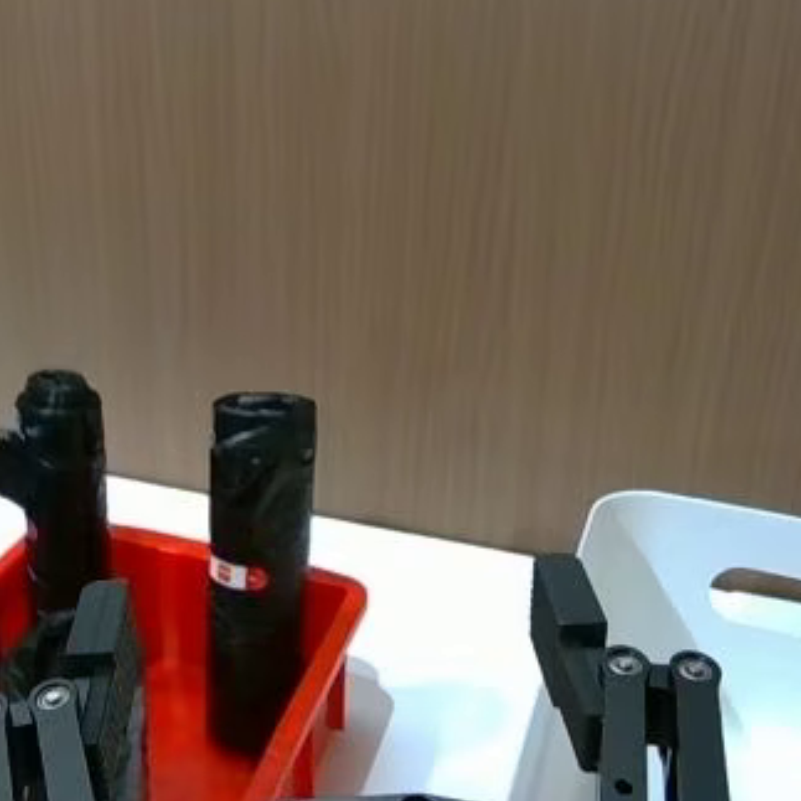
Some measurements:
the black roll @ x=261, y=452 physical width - 0.04 metres.
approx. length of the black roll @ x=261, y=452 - 0.16 metres.
